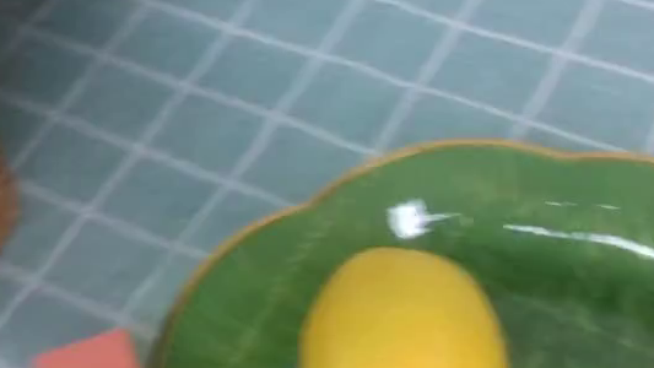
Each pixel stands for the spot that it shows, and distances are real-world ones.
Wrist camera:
est. distance the spot at pixel (523, 230) to the spot at pixel (497, 200) - 1.4 centimeters
the spot at pixel (449, 84) ↔ the spot at pixel (264, 98) distance - 8.0 centimeters
the spot at pixel (497, 200) distance from viewpoint - 40.9 centimeters
depth to the spot at pixel (523, 230) - 40.9 centimeters
